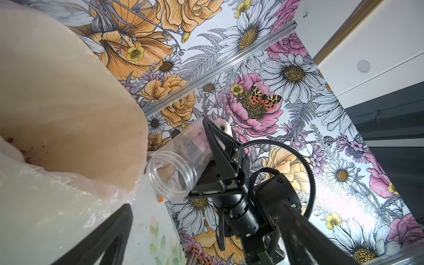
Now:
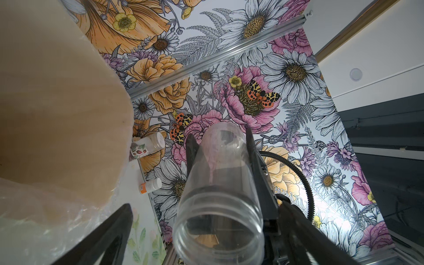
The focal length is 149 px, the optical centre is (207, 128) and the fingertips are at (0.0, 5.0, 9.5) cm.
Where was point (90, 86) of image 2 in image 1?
[113, 107]
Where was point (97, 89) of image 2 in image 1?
[118, 109]
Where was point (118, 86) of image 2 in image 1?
[133, 104]
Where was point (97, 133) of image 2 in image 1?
[120, 143]
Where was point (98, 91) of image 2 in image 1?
[119, 110]
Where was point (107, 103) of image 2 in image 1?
[125, 120]
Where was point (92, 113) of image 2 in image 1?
[115, 129]
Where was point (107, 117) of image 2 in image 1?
[127, 130]
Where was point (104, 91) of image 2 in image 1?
[124, 110]
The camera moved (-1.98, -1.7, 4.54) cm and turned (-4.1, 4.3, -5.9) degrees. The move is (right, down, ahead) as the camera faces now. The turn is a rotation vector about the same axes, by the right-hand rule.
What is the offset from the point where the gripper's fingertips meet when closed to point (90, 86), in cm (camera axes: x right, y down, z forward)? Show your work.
Same point in image 1: (113, 107)
Lens distortion: small
With the camera's turn undone = (113, 107) rotated by (4.1, -4.3, 5.9) degrees = (98, 84)
Disparity in x = 98 − 90 = 8 px, too small to triangulate
Estimated depth ≈ 22.9 cm
Right of the camera ≈ -18.0 cm
Down from the camera ≈ -6.1 cm
From the fingertips = (right, down, depth) − fingertips = (-18.0, -6.1, 22.9) − (0.0, 5.0, 9.5) = (-18.0, -11.1, 13.4) cm
Between the fingers? no
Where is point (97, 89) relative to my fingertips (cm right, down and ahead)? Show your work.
Same point in image 1: (118, 109)
Lens distortion: small
With the camera's turn undone = (118, 109) rotated by (4.1, -4.3, 5.9) degrees = (104, 87)
Disparity in x = 104 − 97 = 7 px, too small to triangulate
Estimated depth ≈ 23.4 cm
Right of the camera ≈ -17.3 cm
Down from the camera ≈ -5.7 cm
From the fingertips = (right, down, depth) − fingertips = (-17.3, -5.7, 23.4) − (0.0, 5.0, 9.5) = (-17.3, -10.7, 13.9) cm
Between the fingers? no
